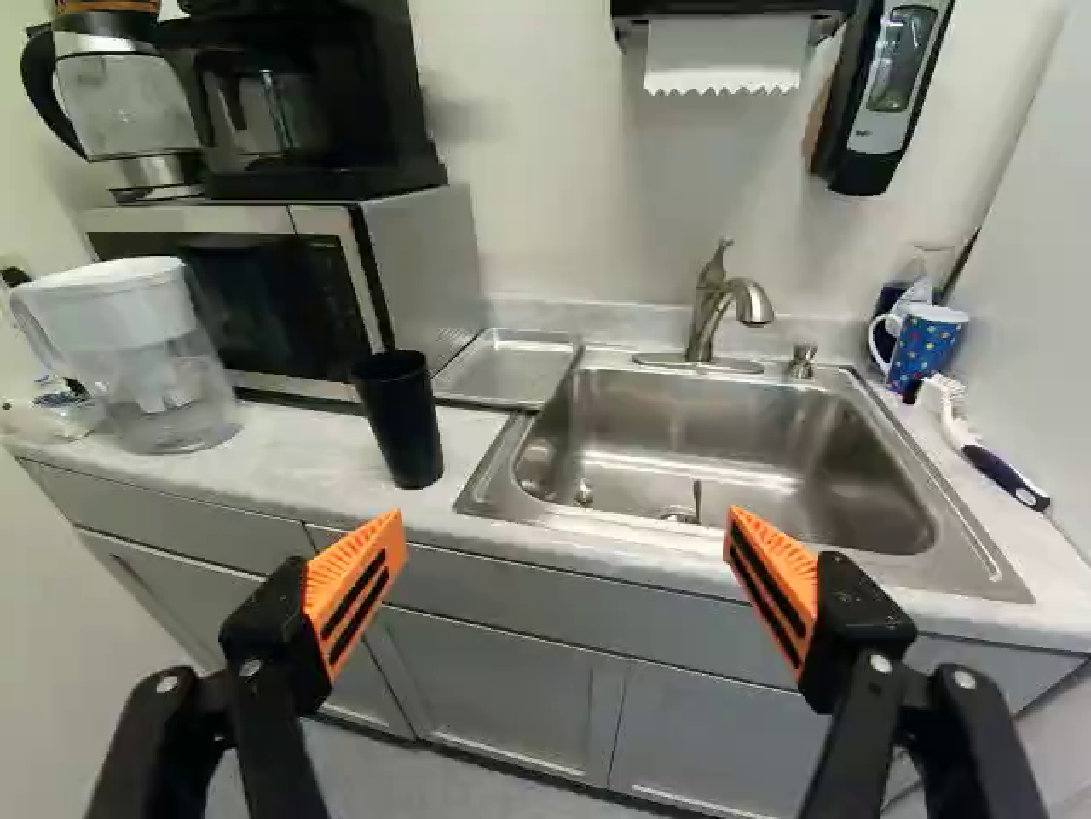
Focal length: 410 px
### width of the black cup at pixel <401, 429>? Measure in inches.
About 3.1 in across.

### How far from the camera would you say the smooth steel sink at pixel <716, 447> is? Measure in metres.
Depth: 0.868 m.

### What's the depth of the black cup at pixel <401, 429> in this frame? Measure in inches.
Close to 19.3 in.

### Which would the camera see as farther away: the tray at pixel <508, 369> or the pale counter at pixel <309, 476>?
I think the tray.

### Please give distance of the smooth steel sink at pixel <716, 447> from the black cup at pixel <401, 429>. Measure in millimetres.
647 mm

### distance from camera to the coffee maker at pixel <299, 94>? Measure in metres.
Approximately 0.572 m.

